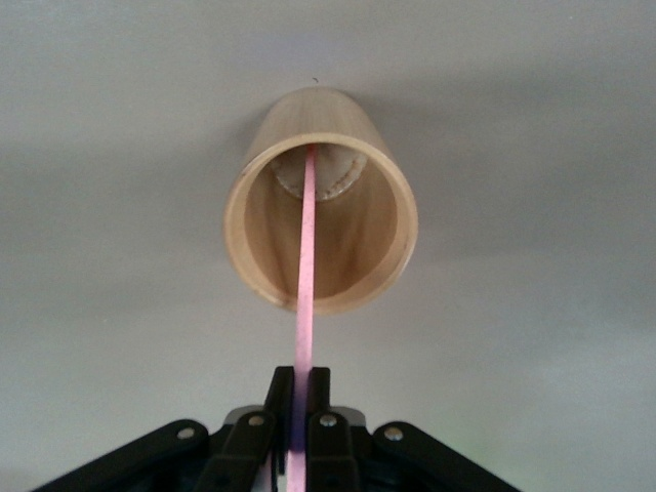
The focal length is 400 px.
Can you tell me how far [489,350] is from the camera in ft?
1.222

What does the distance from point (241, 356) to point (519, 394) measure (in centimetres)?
28.5

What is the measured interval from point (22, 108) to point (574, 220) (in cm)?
39.6

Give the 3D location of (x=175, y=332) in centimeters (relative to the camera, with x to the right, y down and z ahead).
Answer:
(-13.6, 7.4, 34.6)

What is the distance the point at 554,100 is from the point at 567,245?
0.119 m

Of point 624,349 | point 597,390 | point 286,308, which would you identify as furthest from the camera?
point 597,390

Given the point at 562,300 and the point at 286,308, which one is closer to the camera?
the point at 286,308

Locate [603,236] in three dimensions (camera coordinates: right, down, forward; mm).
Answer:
(218, -9, 315)

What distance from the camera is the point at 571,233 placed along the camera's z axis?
31.2 cm

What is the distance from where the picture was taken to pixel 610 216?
12.05 inches

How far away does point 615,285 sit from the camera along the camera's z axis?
341mm

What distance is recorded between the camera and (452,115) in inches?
10.35

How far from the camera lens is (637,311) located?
0.356m

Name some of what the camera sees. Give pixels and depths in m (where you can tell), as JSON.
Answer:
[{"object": "chopstick", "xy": [305, 256], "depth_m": 0.182}, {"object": "orange-brown cup", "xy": [320, 231]}]

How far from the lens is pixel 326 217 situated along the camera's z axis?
255 mm

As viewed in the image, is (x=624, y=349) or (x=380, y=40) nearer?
(x=380, y=40)

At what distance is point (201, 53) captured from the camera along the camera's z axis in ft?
0.782

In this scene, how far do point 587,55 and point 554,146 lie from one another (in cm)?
5.7
